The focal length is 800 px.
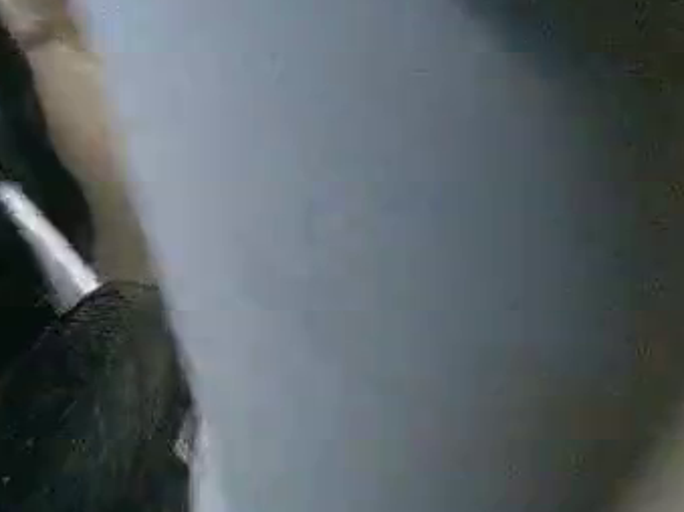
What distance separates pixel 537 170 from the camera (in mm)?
44

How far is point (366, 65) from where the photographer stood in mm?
43

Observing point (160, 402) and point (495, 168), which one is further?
point (160, 402)

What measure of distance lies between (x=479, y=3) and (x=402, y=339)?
2.3 cm

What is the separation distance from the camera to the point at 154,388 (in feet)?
0.267

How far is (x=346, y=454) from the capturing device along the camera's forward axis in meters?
0.061

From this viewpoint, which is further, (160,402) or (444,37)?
(160,402)

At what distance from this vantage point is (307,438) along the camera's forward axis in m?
0.062

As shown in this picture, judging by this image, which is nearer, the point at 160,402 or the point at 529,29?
the point at 529,29

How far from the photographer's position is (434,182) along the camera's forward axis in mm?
45

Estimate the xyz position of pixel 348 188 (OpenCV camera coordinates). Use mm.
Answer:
(0, -4, 47)

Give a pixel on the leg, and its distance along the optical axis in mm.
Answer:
[438, 168], 45 mm

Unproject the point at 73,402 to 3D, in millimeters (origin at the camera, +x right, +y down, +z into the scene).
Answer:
(-23, 13, 70)

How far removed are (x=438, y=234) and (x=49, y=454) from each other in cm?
3.8

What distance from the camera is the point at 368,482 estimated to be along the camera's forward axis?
61 mm

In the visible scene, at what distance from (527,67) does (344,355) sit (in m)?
0.024

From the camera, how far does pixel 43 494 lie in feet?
0.206
